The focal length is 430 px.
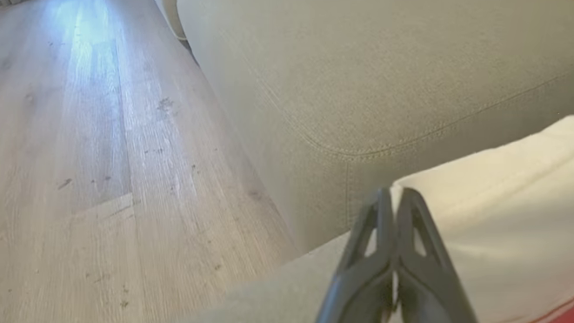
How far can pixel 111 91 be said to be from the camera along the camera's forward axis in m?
1.62

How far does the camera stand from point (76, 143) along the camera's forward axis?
135.4 centimetres

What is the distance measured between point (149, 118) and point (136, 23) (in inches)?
41.44

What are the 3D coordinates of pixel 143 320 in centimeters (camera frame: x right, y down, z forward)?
(-23.4, 26.9, 78.2)

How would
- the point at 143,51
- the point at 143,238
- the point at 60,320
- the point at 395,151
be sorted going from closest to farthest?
the point at 395,151, the point at 60,320, the point at 143,238, the point at 143,51

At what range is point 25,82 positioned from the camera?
185.1 centimetres

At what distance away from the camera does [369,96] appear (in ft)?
1.58

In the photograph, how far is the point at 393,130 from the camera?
44.3cm

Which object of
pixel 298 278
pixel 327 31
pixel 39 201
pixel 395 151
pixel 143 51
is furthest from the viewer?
pixel 143 51

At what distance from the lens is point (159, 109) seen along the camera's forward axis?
1433 mm

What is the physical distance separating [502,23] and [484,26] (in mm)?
29

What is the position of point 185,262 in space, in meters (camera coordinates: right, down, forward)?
(-0.186, 0.193, 0.872)

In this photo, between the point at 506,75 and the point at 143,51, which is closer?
the point at 506,75

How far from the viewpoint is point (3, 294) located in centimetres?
91.2

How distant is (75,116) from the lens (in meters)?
1.50

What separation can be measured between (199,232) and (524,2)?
74.6 cm

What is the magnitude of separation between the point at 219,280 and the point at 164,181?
1.231 ft

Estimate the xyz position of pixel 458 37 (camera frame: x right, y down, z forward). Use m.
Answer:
(0.227, -0.167, 0.536)

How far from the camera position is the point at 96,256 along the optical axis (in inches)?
37.05

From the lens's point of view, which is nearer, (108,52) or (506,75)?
(506,75)

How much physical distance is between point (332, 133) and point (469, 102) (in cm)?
15.9

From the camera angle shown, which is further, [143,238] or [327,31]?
[143,238]

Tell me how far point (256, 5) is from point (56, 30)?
1942mm
